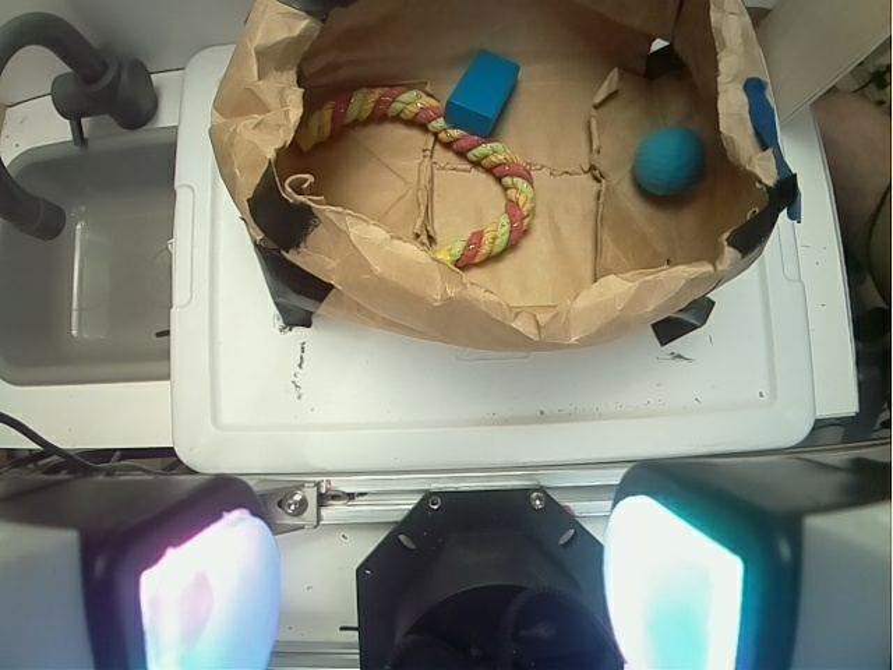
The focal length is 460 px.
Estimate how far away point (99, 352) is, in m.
0.366
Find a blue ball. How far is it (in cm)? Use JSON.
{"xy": [669, 162], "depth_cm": 25.8}
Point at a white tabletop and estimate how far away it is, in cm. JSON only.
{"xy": [487, 406], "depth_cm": 27.9}
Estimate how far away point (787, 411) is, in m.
0.272
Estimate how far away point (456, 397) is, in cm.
28.0
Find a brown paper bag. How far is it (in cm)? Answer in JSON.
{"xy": [462, 300], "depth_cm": 16.3}
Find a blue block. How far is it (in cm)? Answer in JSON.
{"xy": [482, 90], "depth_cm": 27.2}
